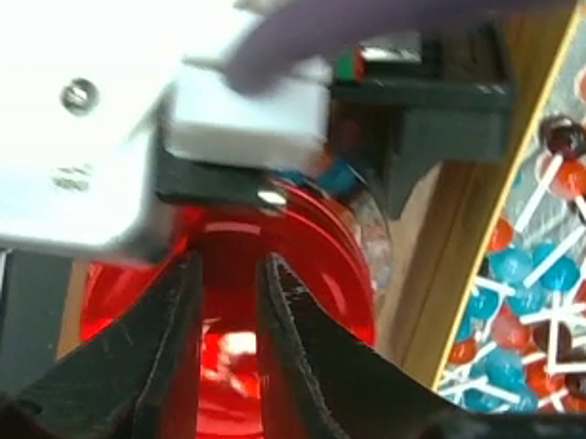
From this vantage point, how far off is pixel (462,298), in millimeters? The camera is 242 mm from pixel (462,298).
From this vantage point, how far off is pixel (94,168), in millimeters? The camera is 106 mm from pixel (94,168).
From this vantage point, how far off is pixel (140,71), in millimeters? The camera is 105 mm from pixel (140,71).
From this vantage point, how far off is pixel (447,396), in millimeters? The camera is 293 mm from pixel (447,396).
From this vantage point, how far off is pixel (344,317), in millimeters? The camera is 159 mm from pixel (344,317).
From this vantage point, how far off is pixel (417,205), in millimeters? The camera is 284 mm from pixel (417,205).
